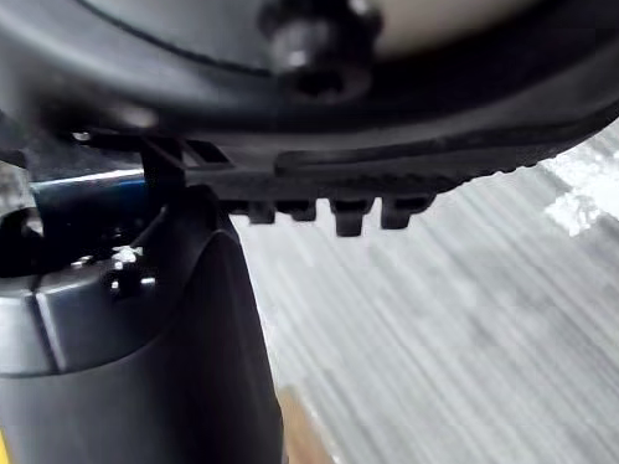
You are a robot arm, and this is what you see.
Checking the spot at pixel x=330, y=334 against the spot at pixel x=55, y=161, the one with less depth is the spot at pixel x=55, y=161.
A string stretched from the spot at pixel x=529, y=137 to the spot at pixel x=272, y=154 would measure 4.5 cm.
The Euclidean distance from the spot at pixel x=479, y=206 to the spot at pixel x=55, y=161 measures 72.8 cm.
